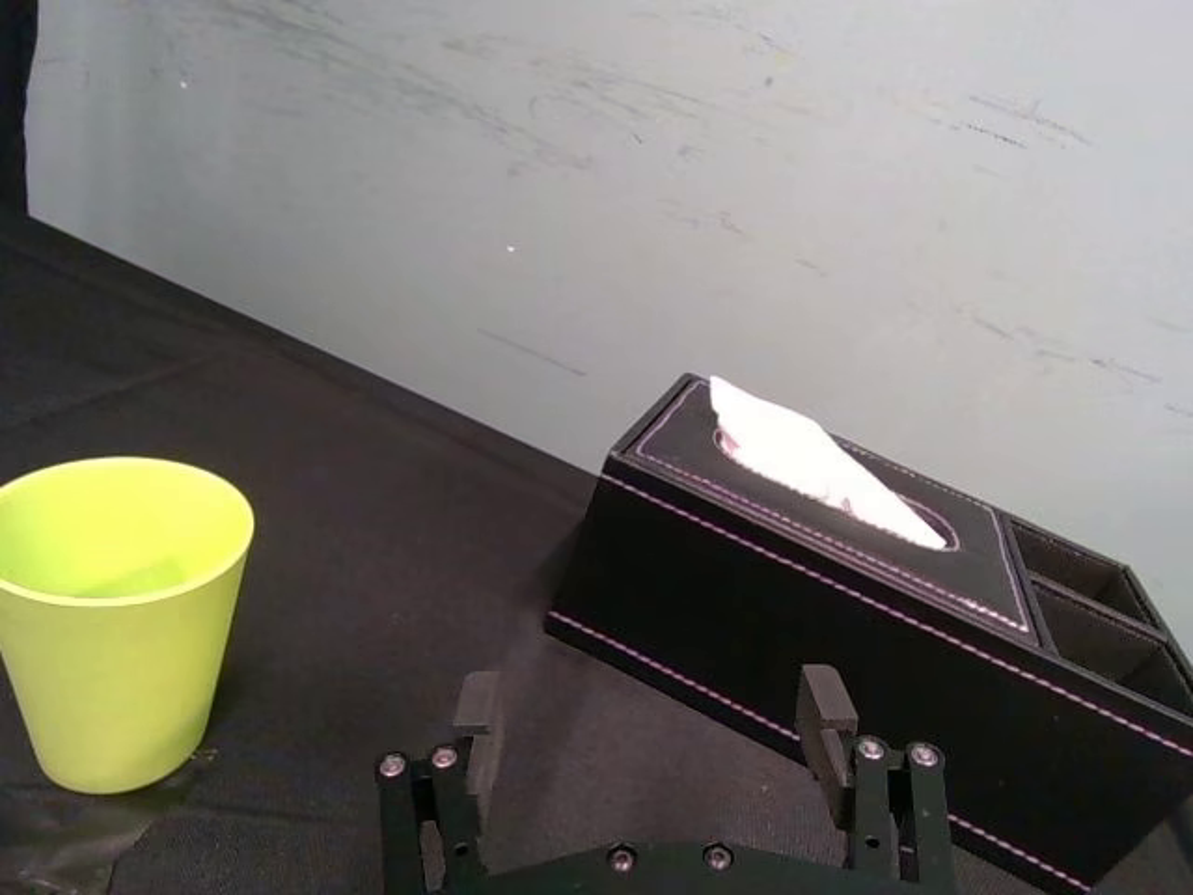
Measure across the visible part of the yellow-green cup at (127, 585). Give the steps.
Real span ≈ 9.7 cm
Edges: (127, 457), (127, 791)
Span in the image = 791 - 457 = 334 px
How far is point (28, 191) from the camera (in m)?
0.878
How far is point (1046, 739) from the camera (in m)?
0.264
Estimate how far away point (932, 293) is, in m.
0.595
